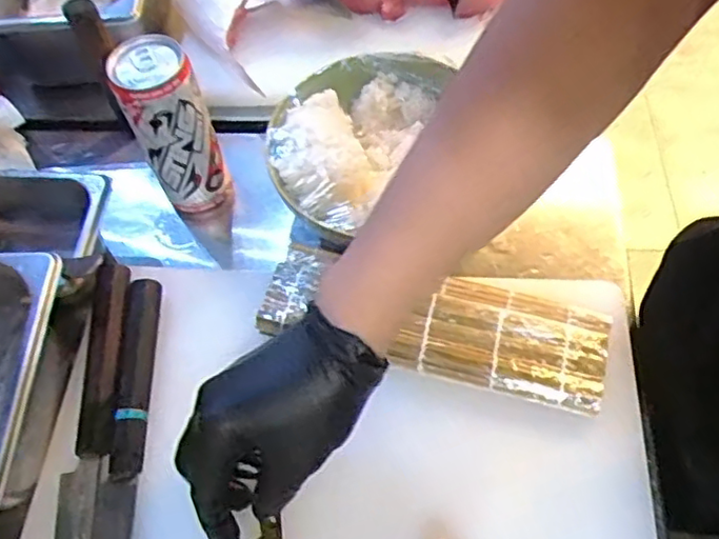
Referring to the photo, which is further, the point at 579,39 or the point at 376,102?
the point at 376,102

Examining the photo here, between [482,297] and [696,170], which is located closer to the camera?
[482,297]

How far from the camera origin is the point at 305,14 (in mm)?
607

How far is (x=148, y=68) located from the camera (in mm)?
473

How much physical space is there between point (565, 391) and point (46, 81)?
1.765 ft

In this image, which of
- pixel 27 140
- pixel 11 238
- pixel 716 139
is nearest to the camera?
pixel 11 238

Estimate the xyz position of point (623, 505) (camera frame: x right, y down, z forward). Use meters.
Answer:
(0.165, 0.148, 0.429)

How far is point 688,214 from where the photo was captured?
155.0 cm

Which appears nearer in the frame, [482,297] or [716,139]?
[482,297]

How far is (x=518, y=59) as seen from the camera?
342 mm

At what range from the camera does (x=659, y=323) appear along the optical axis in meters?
0.470

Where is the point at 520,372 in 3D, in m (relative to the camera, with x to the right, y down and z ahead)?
(0.107, 0.068, 0.456)

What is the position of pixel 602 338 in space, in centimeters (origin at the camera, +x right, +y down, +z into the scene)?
(16.5, 4.7, 46.6)

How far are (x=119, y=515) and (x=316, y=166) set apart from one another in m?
0.266

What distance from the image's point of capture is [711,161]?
1.525m

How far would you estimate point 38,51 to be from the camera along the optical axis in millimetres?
605

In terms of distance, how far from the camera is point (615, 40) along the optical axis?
0.342 meters

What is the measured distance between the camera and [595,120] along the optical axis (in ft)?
1.198

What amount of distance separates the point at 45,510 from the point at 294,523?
16.7 cm

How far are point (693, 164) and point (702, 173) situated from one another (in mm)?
35

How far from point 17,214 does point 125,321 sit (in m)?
0.153

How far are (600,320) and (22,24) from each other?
518 millimetres

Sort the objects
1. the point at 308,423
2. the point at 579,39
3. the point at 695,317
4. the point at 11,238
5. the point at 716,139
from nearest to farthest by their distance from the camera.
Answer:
the point at 579,39 → the point at 308,423 → the point at 695,317 → the point at 11,238 → the point at 716,139
